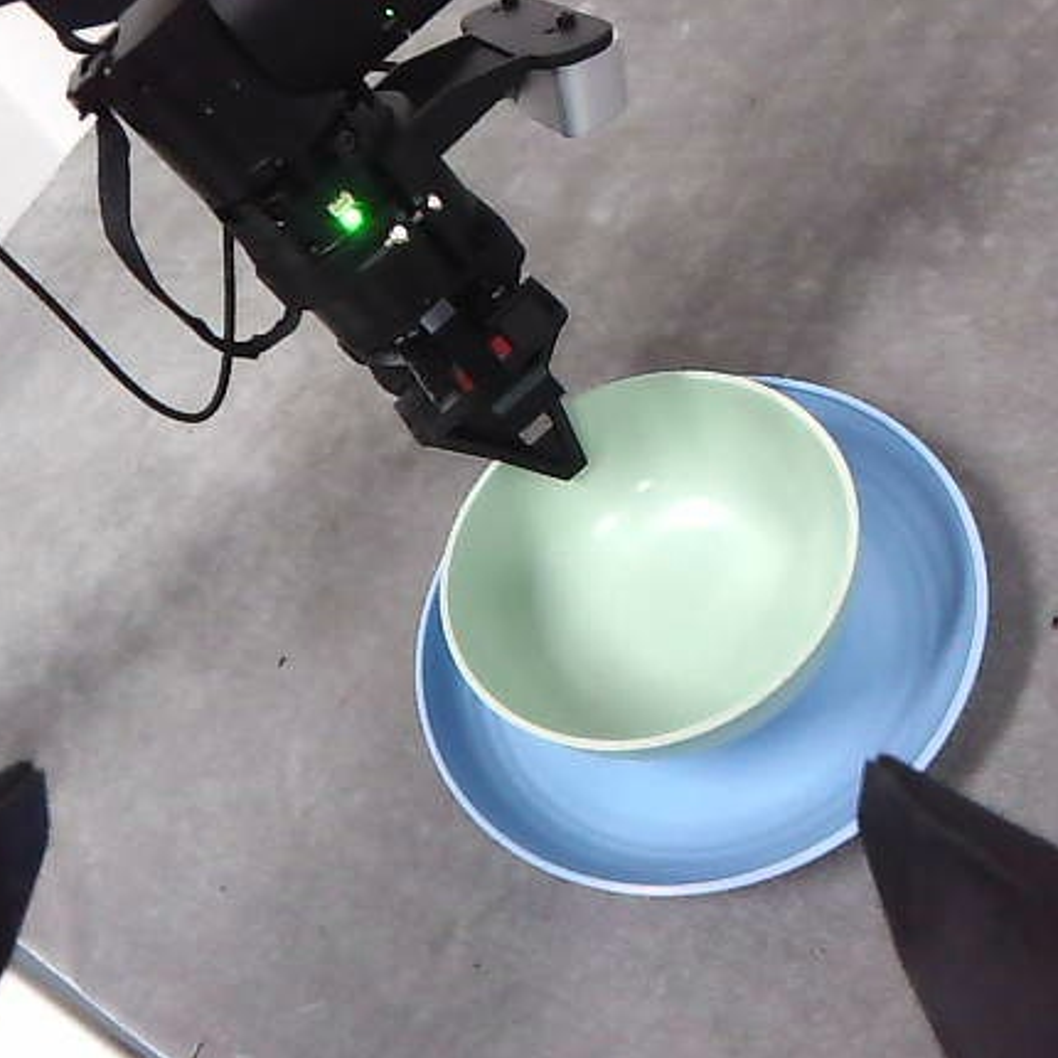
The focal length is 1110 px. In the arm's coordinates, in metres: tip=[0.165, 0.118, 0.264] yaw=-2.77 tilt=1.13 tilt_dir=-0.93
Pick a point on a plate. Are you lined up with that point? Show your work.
Plate: at (914, 658)
Where the gripper would land if lowered vertically: below the image
Gap right in the image: about 0.038 m
Gap up in the image: about 0.140 m
Image right, in the arm's axes = (cos(yaw), sin(yaw)) = (cos(-2.77), sin(-2.77)) = (-0.932, -0.363)
Image up, in the arm's axes = (-sin(yaw), cos(yaw)) = (0.363, -0.932)
Move = gap right * image right + gap up * image up = 0.038 * (-0.932, -0.363) + 0.140 * (0.363, -0.932) = (0.015, -0.144) m
Target = tip + move = (0.165, 0.118) + (0.015, -0.144) = (0.180, -0.026) m
Distance to move = sqrt(0.015^2 + (-0.144)^2) = 0.145 m
Lined up (within 0.02 m)? 0.145 >= 0.02, so no
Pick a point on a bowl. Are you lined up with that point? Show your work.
Bowl: at (655, 557)
Where the gripper would land if lowered vertically: below the image
Gap right in the image: about -0.036 m
Gap up in the image: about 0.196 m
Image right, in the arm's axes = (cos(yaw), sin(yaw)) = (cos(-2.77), sin(-2.77)) = (-0.932, -0.363)
Image up, in the arm's axes = (-sin(yaw), cos(yaw)) = (0.363, -0.932)
Move = gap right * image right + gap up * image up = -0.036 * (-0.932, -0.363) + 0.196 * (0.363, -0.932) = (0.105, -0.170) m
Target = tip + move = (0.165, 0.118) + (0.105, -0.170) = (0.270, -0.052) m
Distance to move = sqrt(0.105^2 + (-0.170)^2) = 0.200 m
Lined up (within 0.02 m)? 0.200 >= 0.02, so no
